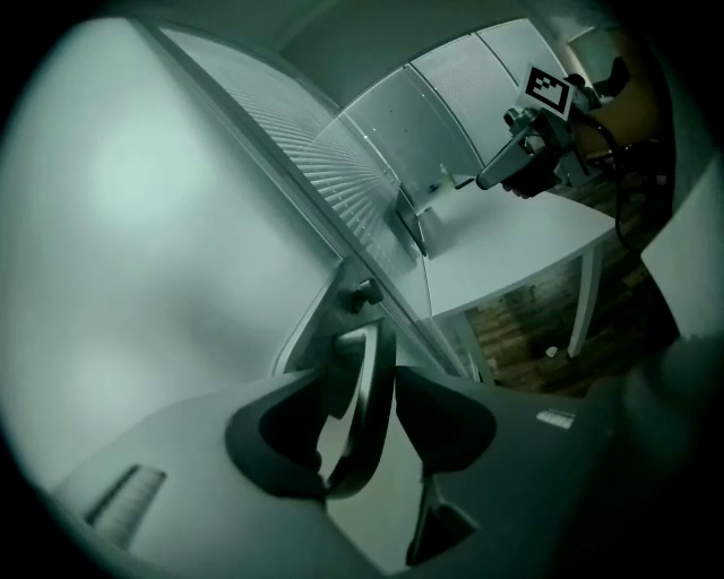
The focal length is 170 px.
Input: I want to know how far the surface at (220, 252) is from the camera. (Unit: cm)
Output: Close to 12.6 cm.
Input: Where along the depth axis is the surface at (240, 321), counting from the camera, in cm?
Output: I'd estimate 12.1 cm.
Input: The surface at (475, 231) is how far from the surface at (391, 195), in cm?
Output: About 65.3 cm.
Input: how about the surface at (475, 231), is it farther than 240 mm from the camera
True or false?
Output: true
